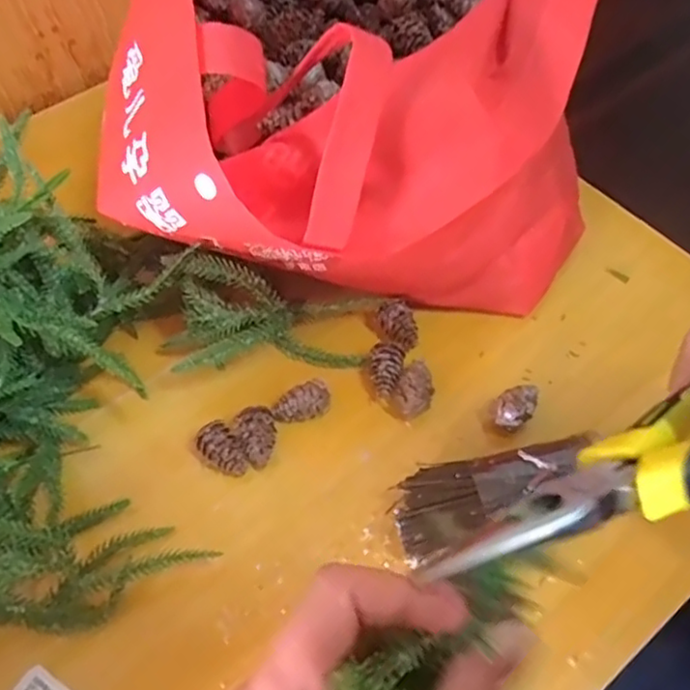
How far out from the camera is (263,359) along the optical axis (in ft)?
1.43

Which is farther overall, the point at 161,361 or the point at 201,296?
the point at 161,361

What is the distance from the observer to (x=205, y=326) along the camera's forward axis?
1.300 ft

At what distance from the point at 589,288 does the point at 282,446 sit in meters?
0.24

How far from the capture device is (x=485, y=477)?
1.171 feet

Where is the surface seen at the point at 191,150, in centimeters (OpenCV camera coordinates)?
(-6.8, -8.7, 29.6)

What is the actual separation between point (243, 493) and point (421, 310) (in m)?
0.17

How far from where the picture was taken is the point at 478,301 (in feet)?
1.43

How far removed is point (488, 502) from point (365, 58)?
0.23 metres

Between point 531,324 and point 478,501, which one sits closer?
point 478,501

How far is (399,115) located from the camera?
0.33 m

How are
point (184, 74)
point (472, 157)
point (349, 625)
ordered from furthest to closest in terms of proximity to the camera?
point (472, 157) > point (184, 74) > point (349, 625)

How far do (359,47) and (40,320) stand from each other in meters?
0.23

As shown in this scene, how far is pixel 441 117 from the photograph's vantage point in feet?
1.08

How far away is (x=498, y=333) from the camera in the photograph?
1.432 ft

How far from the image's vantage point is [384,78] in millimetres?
302

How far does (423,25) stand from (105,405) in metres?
0.32

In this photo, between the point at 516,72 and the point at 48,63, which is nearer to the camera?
the point at 516,72

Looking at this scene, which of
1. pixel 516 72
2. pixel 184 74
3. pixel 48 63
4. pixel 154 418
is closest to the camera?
pixel 184 74

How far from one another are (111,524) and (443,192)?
0.849 ft

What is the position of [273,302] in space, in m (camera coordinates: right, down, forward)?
(-0.043, -0.025, 0.398)

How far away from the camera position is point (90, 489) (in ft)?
1.27

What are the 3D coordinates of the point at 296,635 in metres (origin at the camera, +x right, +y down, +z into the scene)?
(-0.012, 0.073, 0.168)
